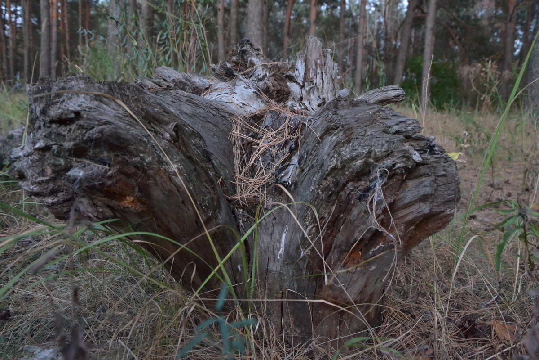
The z-distance from the camera to the decaying log at column 199, row 177 is 737 millimeters.
